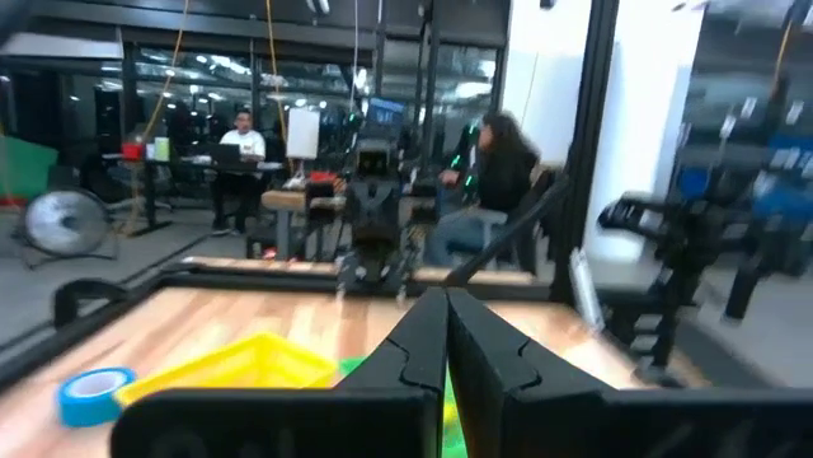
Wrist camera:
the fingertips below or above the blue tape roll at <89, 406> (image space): above
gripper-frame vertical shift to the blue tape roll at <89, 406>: down 21.7 cm
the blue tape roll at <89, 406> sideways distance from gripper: left 30.0 cm
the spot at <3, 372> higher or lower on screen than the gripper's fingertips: lower
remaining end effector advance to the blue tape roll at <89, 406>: 19.4 cm
